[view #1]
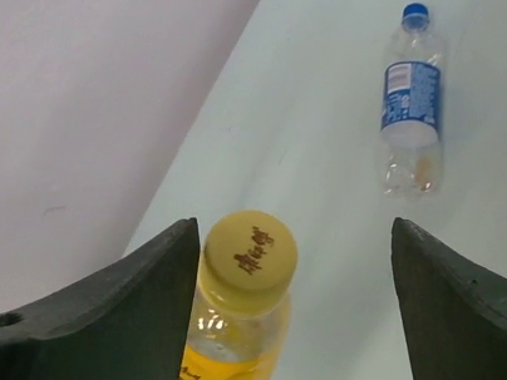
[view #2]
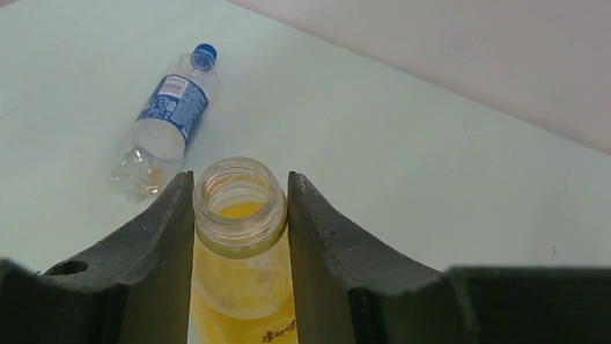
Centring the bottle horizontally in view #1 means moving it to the left.
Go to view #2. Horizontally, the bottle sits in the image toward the left.
